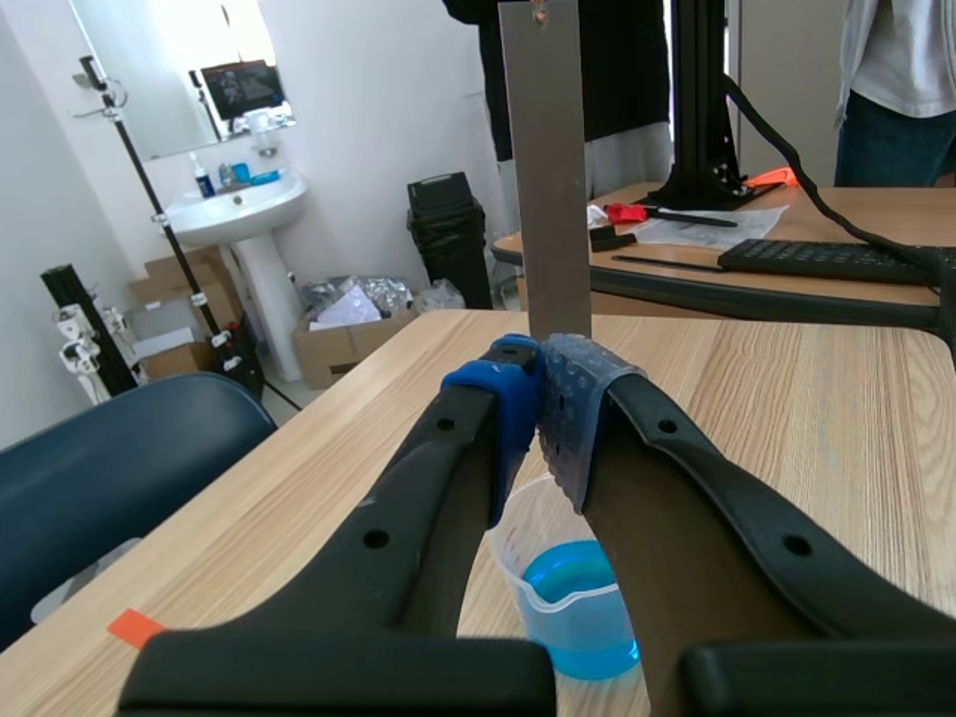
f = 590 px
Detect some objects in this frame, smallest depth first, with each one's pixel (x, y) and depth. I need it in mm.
1. clear plastic beaker: [568, 596]; 286 mm
2. orange tape piece: [133, 628]; 413 mm
3. dark blue chair: [97, 480]; 572 mm
4. black keyboard: [849, 262]; 634 mm
5. black monitor stand: [705, 174]; 997 mm
6. orange tape piece: [783, 175]; 1053 mm
7. cardboard box: [188, 357]; 2026 mm
8. black tripod stand: [232, 363]; 2038 mm
9. white pedestal sink: [245, 220]; 2182 mm
10. cardboard box: [326, 356]; 2194 mm
11. cardboard box: [148, 290]; 2266 mm
12. cardboard box: [208, 265]; 2341 mm
13. wall mirror: [188, 73]; 2404 mm
14. black trash can: [447, 224]; 2458 mm

